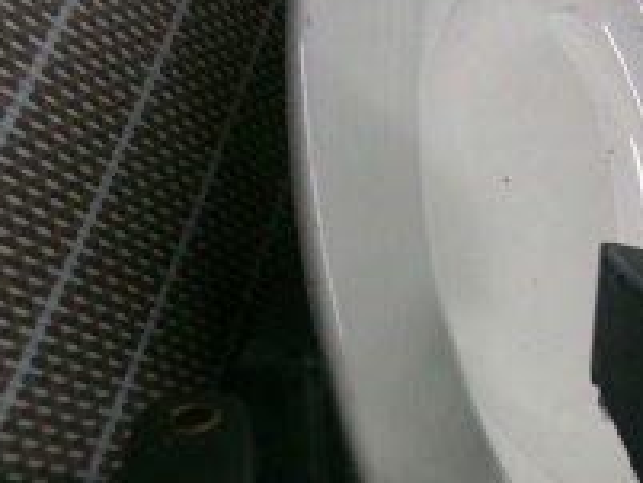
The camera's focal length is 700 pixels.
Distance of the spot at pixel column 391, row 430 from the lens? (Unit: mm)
Approximately 75mm
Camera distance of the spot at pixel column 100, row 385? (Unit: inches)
Approximately 3.5in
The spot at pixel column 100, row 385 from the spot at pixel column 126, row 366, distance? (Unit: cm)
Approximately 0.4cm
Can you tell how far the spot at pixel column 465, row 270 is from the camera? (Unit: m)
Approximately 0.130m
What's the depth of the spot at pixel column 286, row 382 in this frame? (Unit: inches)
Approximately 2.8in
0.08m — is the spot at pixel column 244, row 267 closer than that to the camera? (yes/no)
No
